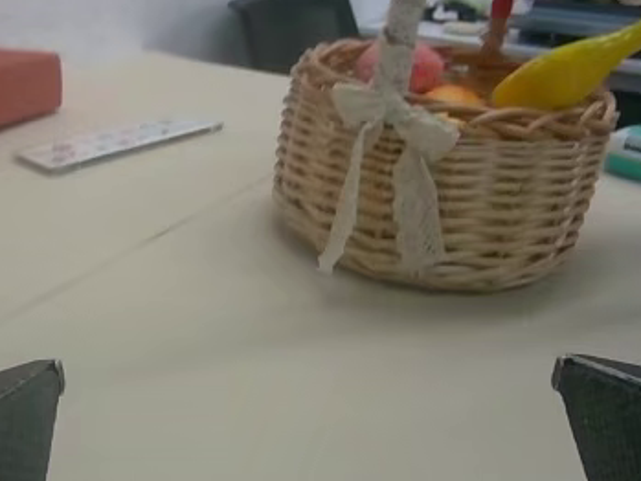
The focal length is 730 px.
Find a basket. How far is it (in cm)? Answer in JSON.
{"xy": [474, 208], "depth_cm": 37.1}
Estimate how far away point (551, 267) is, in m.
0.413
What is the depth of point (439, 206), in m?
0.369
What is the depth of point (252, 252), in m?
0.441
